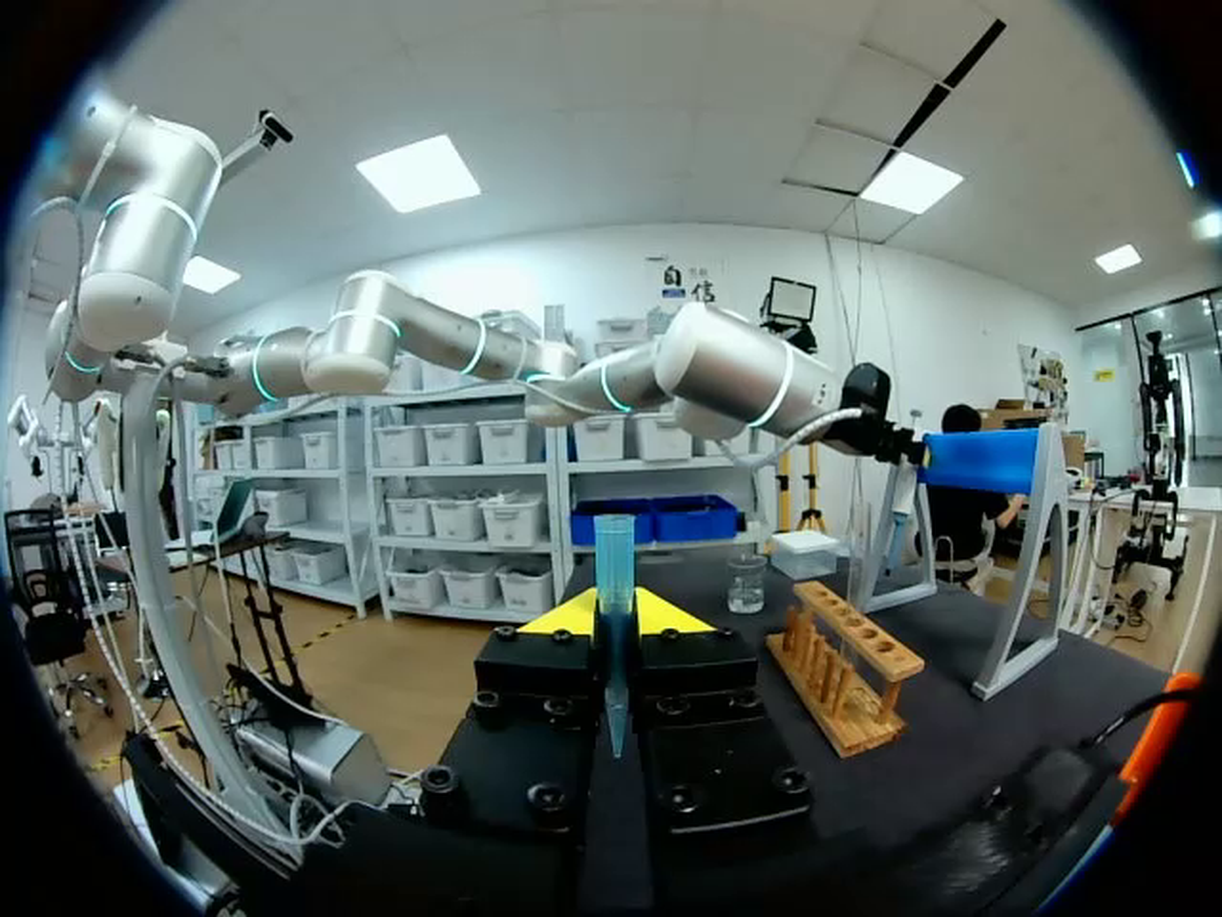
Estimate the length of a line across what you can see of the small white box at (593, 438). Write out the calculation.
Real size: about 25.6 cm
Edge pixels: (574, 440), (624, 436)
Size in pixels = sqrt((624 - 574)^2 + (440 - 436)^2) = 50 px
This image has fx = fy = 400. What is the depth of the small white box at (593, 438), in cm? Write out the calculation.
Depth = focal length * real size / size in pixels = 400 * 25.6 / 50 = 204.8 cm
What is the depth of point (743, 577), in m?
0.574
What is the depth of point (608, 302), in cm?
259.4
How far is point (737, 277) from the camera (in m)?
2.573
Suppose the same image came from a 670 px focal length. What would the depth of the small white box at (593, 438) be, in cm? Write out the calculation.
Depth = focal length * real size / size in pixels = 670 * 25.6 / 50 = 343.0 cm
